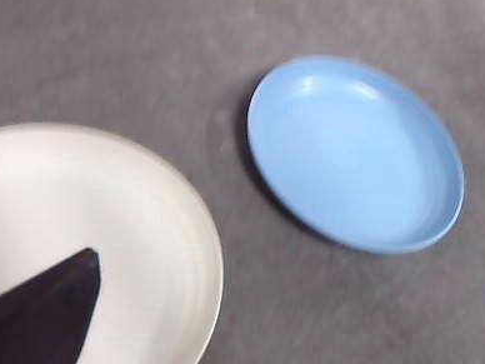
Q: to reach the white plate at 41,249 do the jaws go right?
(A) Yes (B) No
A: (B)
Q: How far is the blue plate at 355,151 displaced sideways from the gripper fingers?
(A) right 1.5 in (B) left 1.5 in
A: (A)
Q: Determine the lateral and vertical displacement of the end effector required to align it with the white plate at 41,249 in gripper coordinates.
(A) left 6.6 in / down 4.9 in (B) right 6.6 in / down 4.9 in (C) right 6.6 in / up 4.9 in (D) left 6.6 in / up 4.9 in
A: (A)
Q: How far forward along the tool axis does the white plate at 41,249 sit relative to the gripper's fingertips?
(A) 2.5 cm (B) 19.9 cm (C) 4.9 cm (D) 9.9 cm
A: (B)
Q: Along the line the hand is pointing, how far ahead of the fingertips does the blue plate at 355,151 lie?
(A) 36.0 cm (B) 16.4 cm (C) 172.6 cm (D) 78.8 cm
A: (A)
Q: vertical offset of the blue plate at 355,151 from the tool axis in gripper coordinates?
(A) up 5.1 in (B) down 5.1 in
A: (B)
